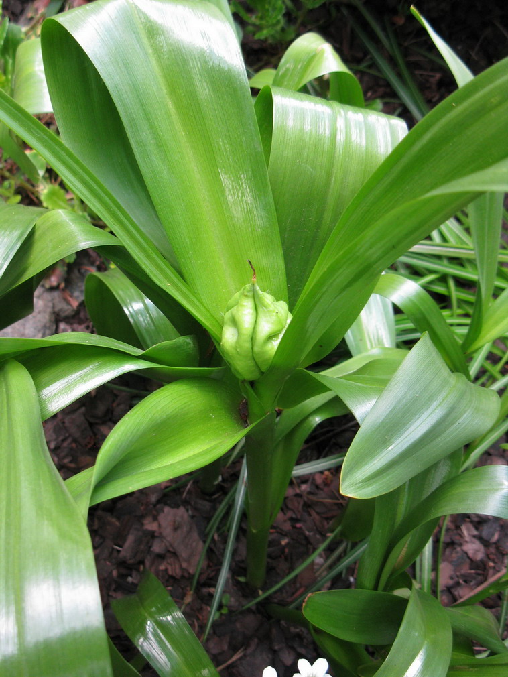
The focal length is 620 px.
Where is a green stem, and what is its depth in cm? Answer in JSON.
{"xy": [258, 486], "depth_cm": 34.1}
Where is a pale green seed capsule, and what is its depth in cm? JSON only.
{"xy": [252, 331], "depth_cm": 26.7}
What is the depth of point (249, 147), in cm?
29.1
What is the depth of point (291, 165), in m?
0.309
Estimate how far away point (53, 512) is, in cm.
22.2
